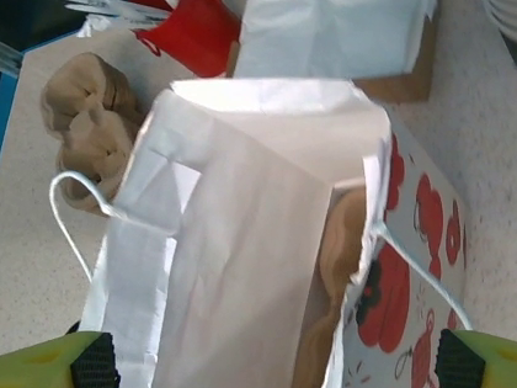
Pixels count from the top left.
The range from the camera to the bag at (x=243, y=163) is 32 centimeters.
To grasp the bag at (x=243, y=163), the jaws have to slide left.
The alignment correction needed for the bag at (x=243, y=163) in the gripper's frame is 2 centimeters left and 6 centimeters down.
